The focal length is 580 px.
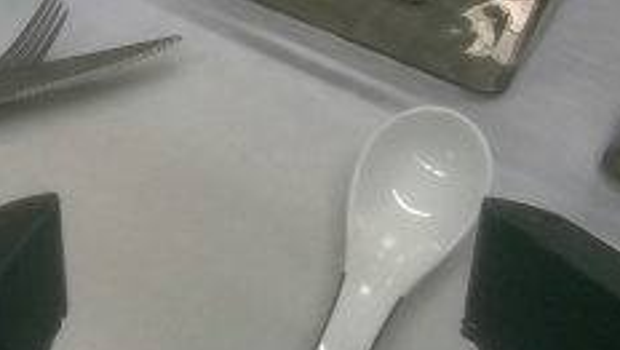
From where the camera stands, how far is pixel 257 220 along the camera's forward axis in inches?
8.00

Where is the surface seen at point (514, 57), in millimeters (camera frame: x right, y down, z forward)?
(72, -42, 226)

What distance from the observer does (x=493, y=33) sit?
0.715 ft

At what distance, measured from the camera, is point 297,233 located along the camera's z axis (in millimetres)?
201

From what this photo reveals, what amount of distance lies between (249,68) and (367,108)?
5.2cm

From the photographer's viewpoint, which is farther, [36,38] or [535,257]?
[36,38]

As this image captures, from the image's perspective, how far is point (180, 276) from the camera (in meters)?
0.188

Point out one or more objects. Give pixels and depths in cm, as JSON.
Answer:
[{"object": "spoon", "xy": [394, 217], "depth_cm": 19.4}]

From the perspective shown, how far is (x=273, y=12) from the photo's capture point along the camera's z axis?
267 mm

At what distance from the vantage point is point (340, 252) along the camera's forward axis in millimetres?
198

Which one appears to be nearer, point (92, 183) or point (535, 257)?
point (535, 257)

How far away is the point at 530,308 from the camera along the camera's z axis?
89 millimetres

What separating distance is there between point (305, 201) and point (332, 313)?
4.9cm

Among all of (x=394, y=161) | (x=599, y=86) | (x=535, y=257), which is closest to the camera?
(x=535, y=257)

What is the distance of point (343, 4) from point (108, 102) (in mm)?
104

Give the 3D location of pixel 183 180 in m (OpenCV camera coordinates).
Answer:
(-0.047, 0.002, 0.211)

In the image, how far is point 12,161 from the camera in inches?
8.33

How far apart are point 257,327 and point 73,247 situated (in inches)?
2.76
